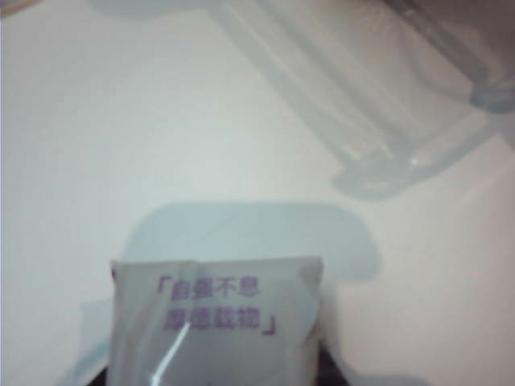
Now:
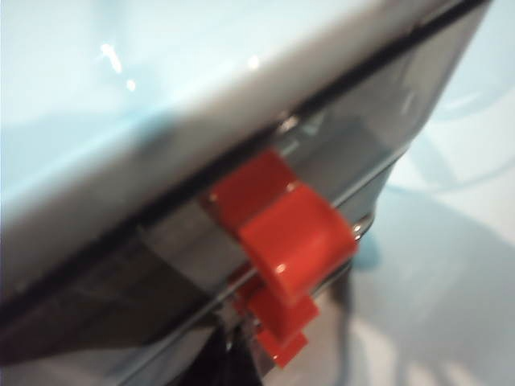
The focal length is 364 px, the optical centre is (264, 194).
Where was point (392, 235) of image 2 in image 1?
out of view
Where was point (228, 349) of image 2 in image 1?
on the gripper
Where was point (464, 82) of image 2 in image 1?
out of view
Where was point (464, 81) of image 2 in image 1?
out of view
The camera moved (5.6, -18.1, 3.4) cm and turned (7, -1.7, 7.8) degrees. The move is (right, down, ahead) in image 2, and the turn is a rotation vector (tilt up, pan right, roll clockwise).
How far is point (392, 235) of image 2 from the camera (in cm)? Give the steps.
Same point in image 1: out of view, so can't triangulate
Depth ≈ 20.3 cm
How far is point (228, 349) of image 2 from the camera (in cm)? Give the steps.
Same point in image 1: it moves with the camera, so can't triangulate
Depth ≈ 8.9 cm
